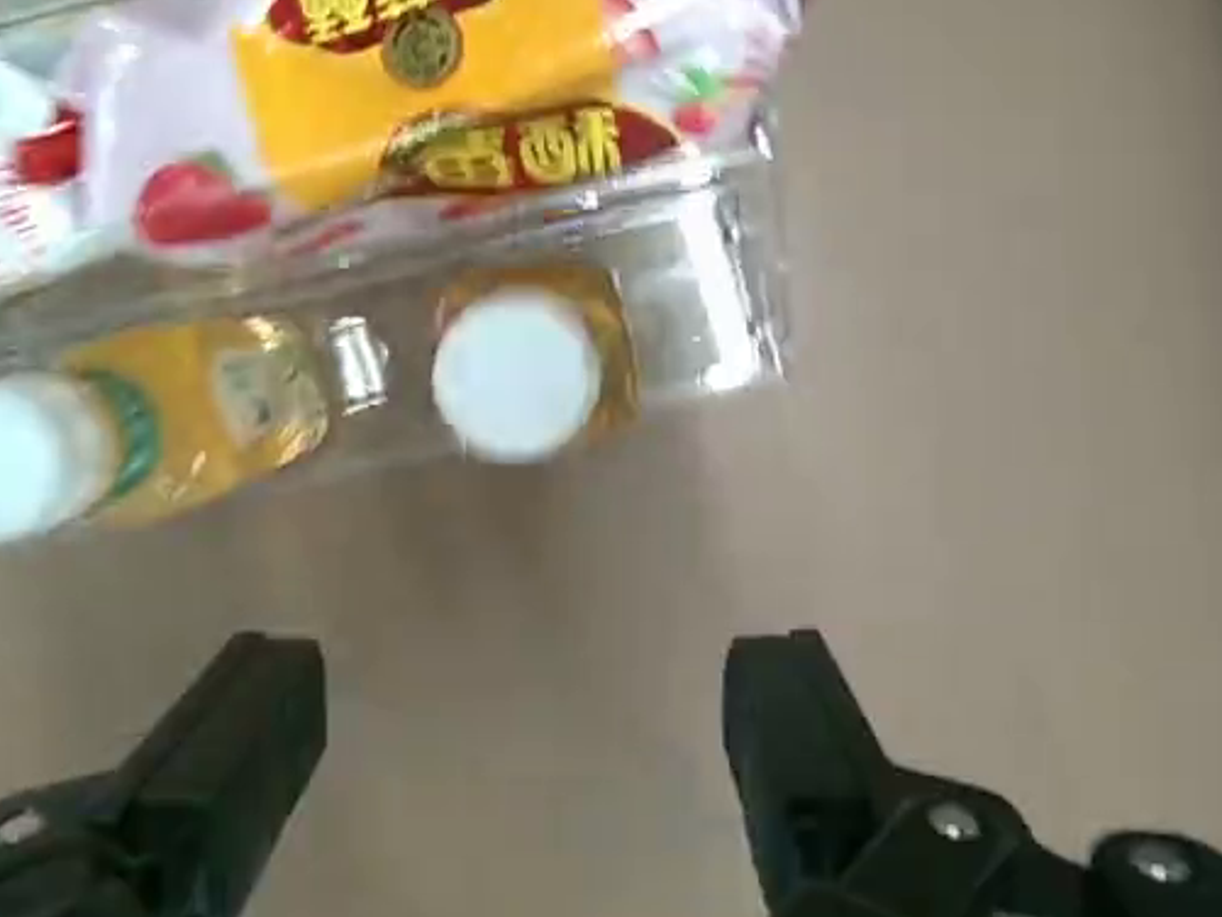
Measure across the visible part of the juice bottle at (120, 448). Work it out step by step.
Real size: about 5.6 cm
Edge pixels: (86, 345), (145, 520)
Size in the image = sqrt((145 - 86)^2 + (520 - 345)^2) = 185 px
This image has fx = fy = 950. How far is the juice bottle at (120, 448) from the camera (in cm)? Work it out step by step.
Depth = focal length * real size / size in the image = 950 * 5.6 / 185 = 28.8 cm
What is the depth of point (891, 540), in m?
0.384
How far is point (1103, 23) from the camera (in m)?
0.368
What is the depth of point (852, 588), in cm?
38.6
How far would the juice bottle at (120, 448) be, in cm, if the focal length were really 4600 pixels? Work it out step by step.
Depth = focal length * real size / size in the image = 4600 * 5.6 / 185 = 139.2 cm
